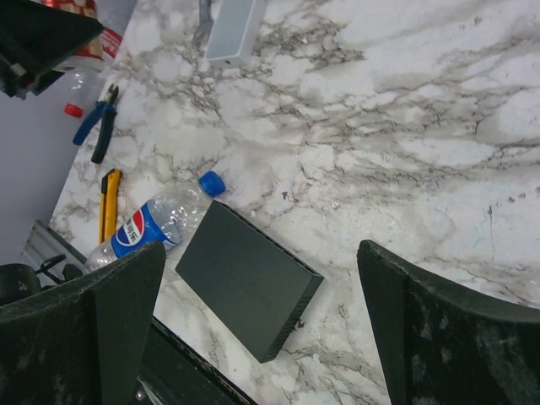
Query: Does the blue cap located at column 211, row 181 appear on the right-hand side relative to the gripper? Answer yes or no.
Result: No
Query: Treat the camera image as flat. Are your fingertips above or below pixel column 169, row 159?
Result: Below
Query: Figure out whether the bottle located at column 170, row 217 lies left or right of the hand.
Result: Left
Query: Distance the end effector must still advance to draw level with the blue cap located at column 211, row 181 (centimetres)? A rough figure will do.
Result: Approximately 20 centimetres
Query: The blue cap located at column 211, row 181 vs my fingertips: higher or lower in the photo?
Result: Higher
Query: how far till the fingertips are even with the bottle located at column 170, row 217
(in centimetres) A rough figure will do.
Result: Approximately 18 centimetres
